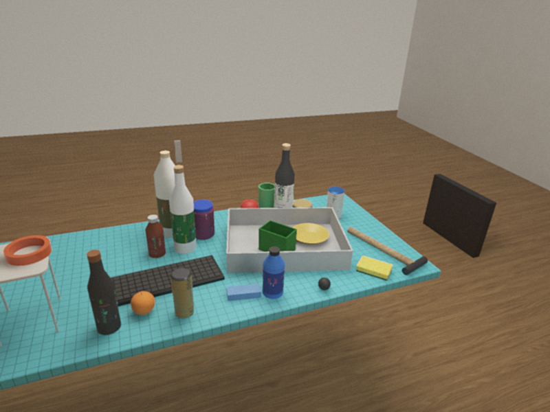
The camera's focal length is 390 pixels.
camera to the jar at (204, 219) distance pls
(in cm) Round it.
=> 136
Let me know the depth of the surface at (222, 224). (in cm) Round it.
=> 151
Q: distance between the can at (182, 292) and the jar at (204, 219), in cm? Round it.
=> 40
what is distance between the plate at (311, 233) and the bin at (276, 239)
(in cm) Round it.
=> 21
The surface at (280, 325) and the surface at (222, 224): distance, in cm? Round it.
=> 83
